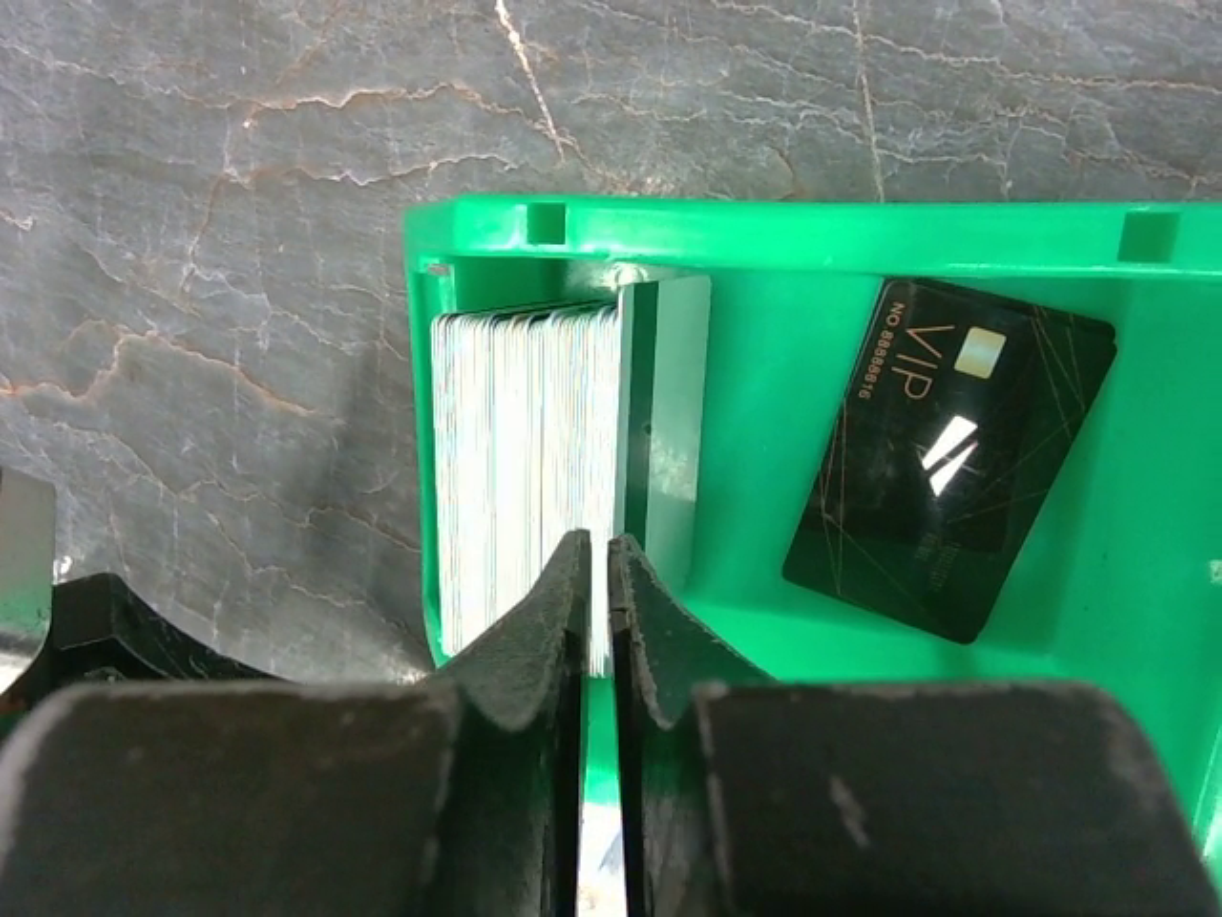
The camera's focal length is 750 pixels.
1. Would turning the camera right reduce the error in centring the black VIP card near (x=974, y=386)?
Yes.
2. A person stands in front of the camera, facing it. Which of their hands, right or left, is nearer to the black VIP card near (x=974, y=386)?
Left.
